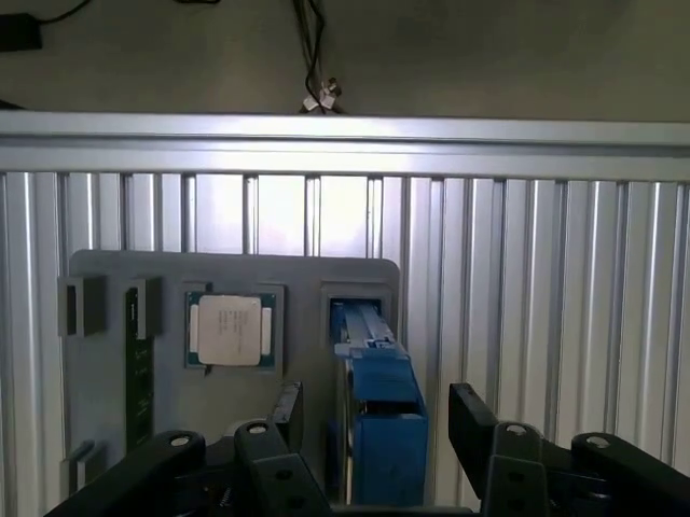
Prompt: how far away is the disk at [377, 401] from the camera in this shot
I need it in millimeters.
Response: About 112mm from the camera.

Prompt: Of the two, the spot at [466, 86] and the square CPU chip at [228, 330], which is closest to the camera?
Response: The square CPU chip at [228, 330] is nearer.

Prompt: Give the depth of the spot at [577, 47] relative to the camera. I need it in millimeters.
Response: It's 1062mm away.

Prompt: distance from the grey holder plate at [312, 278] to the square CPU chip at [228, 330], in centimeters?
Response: Just about 5.9cm.

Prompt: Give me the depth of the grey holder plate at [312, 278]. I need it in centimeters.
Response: About 26.5cm.

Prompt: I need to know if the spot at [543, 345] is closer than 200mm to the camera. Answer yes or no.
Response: no

